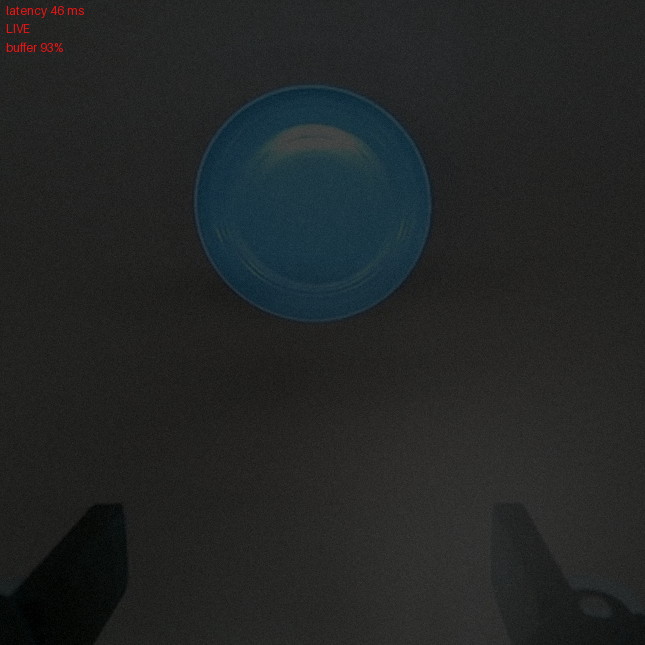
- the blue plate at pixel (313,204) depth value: 21 inches
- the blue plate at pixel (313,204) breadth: 8 inches
